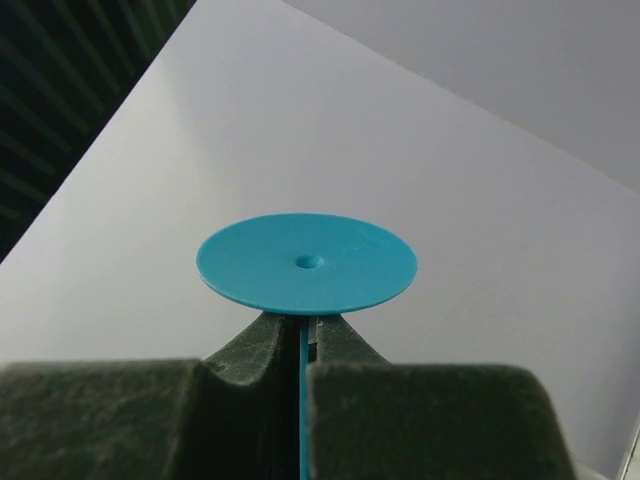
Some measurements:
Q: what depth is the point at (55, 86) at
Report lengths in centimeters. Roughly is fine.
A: 185 centimeters
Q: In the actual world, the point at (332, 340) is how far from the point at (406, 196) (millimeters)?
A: 576 millimeters
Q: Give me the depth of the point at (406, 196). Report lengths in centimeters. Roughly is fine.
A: 64 centimeters
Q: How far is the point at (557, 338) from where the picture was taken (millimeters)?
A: 613 millimeters
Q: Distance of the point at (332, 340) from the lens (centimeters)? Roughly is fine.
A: 9 centimeters
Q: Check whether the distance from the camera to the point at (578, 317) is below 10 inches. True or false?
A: false
